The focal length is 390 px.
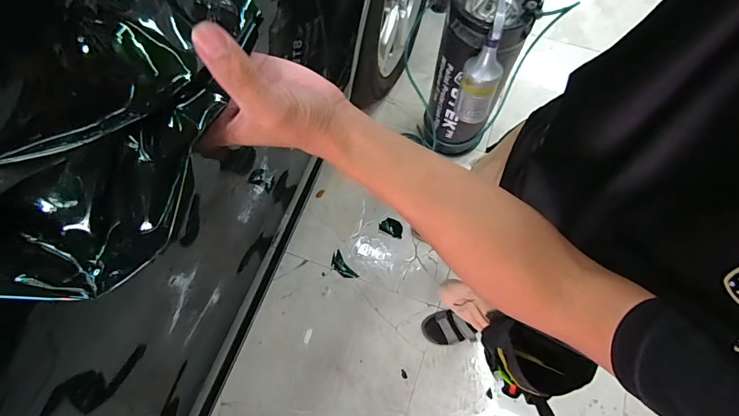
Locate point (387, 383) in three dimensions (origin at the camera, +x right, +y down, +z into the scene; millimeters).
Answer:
(55, 541, 1203)

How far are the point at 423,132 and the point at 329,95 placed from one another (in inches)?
45.47

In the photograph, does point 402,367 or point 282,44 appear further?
point 402,367

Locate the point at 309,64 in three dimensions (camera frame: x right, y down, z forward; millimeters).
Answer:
(-176, -421, 1147)

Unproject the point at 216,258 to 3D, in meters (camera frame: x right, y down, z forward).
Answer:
(-0.391, 0.128, 1.000)

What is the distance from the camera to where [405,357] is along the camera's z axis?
1.23 meters

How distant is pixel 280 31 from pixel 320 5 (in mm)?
130

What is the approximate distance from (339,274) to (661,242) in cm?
113.4

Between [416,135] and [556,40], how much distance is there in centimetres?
77.0

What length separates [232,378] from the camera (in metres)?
1.22

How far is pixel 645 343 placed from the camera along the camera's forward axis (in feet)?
0.80

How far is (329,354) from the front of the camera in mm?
1247

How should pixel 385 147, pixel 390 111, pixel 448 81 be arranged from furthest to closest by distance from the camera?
1. pixel 390 111
2. pixel 448 81
3. pixel 385 147

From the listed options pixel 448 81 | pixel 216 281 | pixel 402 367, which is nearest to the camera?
pixel 216 281

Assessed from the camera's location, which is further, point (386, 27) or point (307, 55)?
point (386, 27)

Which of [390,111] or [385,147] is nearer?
[385,147]

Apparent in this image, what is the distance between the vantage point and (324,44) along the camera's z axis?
1130 mm

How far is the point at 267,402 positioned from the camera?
1.21 meters

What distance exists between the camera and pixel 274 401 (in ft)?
3.97

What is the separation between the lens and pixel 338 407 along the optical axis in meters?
1.19

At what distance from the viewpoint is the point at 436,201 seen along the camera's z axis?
0.28 meters

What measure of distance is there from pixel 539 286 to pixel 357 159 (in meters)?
0.16

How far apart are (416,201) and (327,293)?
42.58 inches
